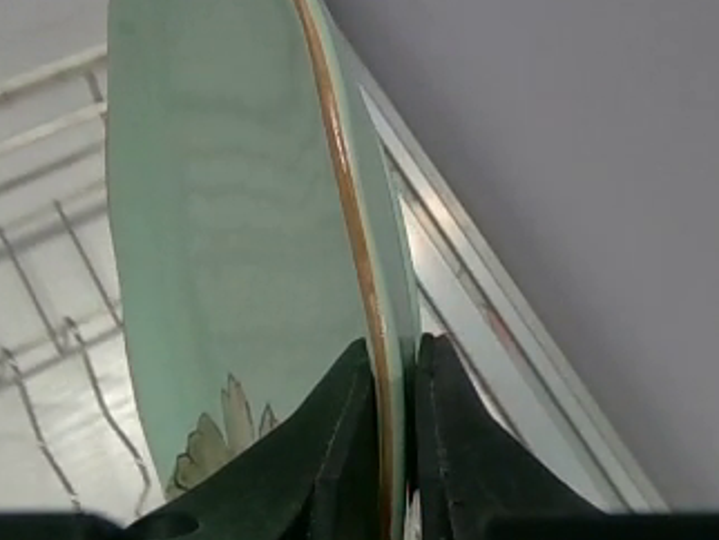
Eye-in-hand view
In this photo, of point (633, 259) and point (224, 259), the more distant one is point (633, 259).
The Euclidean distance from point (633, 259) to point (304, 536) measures 34 centimetres.
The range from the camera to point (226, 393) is 23 centimetres.
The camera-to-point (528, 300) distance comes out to 51 centimetres.
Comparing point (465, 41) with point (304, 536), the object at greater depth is point (465, 41).
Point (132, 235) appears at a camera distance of 25 centimetres.
